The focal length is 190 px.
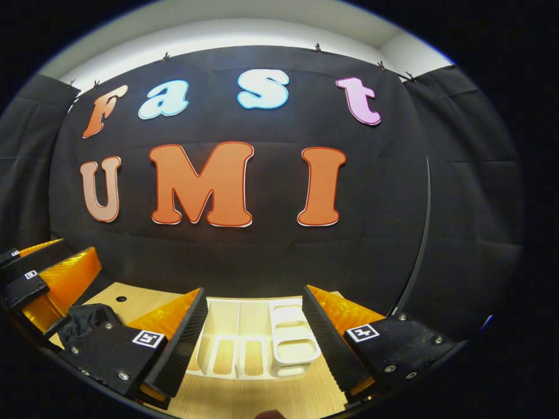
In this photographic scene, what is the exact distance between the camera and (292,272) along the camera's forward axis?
579 mm

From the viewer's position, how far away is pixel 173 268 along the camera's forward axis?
1.752 feet

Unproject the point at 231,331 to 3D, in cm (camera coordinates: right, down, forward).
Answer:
(-12.1, 40.7, 41.9)

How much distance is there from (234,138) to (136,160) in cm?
33.0

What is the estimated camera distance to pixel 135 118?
42.2cm

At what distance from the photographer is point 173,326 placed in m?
0.075

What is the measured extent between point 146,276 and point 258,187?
0.568 metres

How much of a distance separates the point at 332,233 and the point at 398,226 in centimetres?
29.0

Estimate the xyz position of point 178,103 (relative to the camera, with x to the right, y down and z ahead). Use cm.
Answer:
(-30.6, -39.8, 44.5)

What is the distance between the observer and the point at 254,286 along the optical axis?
1.900 feet

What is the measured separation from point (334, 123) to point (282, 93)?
0.635 ft

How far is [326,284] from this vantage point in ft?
2.003

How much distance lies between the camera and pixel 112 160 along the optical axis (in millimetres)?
427

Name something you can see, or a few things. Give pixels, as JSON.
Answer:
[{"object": "dark schoolbag", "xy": [85, 320]}, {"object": "white bookshelf", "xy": [251, 343]}]

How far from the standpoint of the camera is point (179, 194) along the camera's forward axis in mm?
480
